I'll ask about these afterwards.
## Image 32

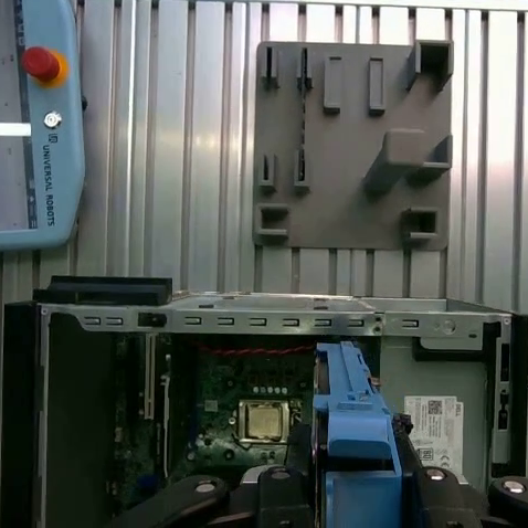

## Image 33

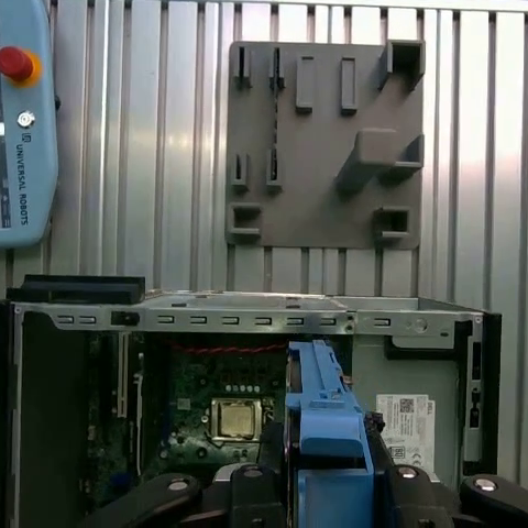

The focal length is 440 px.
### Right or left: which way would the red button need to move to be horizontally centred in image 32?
Right

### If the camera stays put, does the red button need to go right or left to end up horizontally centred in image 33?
Right

